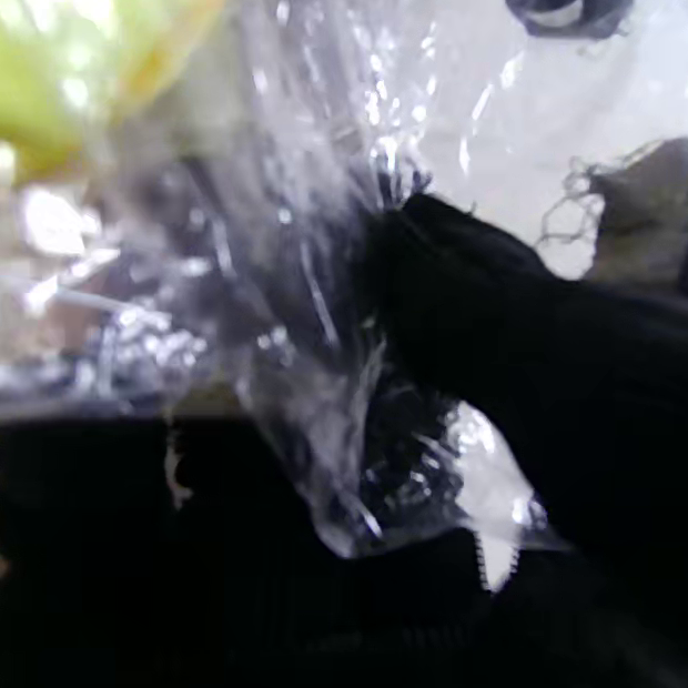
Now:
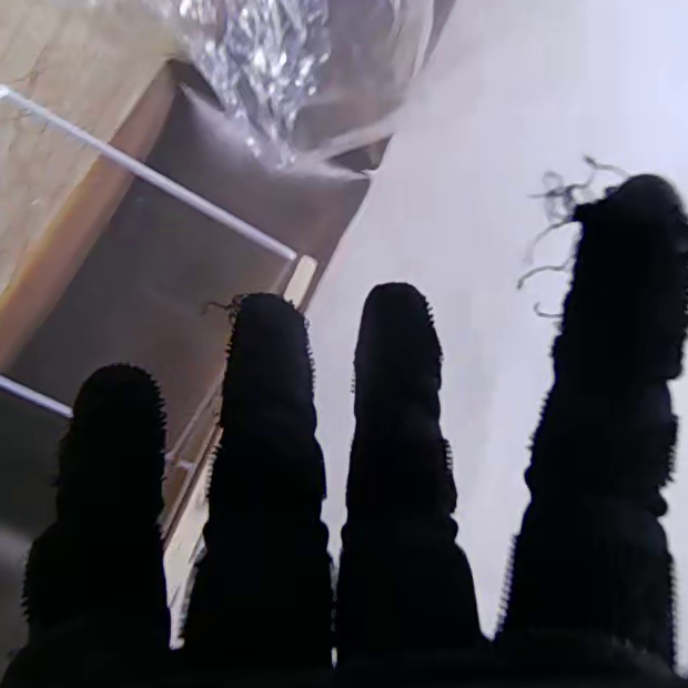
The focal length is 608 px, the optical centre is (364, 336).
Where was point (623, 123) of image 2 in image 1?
[606, 58]
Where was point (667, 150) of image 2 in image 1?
[658, 75]
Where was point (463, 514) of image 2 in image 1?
hidden
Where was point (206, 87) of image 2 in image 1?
hidden
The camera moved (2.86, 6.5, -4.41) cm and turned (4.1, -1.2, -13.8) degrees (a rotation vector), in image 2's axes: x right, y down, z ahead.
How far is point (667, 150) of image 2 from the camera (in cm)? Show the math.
Same point in image 1: (658, 75)
Lens distortion: small
With the camera's turn undone = (658, 75) rotated by (-4.1, 1.2, 13.8) degrees = (715, 199)
Disparity in y = 199 − 150 = 49 px
Pixels from centre = 199 − 336 = -137 px
Depth = (focal length × move down − pixels from centre × move ahead) / disparity = (608 × 6.5 − (-137) × (-4.41)) / 49 = (3952 − 604.17) / 49 = 3347.83 / 49 = 68.3 cm
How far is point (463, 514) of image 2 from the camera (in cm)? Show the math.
Same point in image 1: hidden, so can't triangulate
Estimated depth ≈ 50.2 cm
